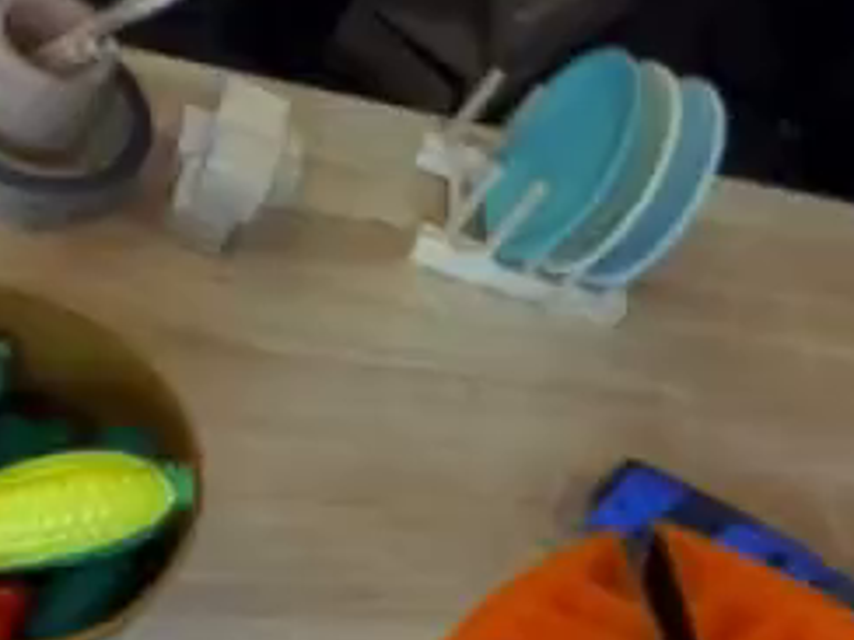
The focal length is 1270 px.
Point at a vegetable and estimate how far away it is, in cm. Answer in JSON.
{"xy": [61, 508], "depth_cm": 41.0}
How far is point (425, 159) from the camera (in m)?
0.714
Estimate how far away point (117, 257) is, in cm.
60.5
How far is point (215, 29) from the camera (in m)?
2.039
